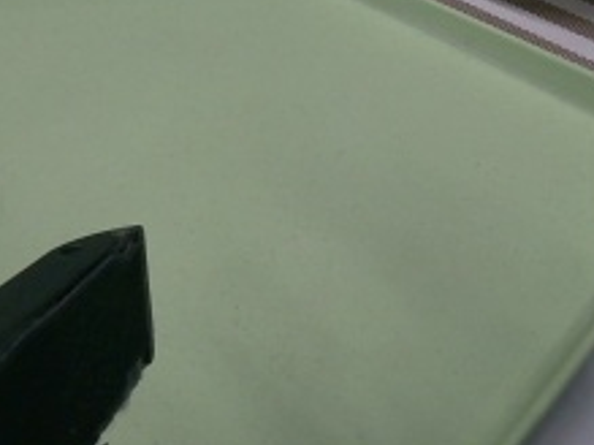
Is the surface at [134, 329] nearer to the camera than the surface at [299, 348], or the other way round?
the surface at [134, 329]

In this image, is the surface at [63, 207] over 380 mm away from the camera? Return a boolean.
false

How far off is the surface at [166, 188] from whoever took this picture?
199 mm

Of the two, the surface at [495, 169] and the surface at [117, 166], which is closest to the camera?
the surface at [495, 169]

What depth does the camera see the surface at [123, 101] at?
230 mm

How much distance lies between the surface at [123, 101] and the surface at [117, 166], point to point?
34 mm

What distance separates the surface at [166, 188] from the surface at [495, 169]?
106 mm

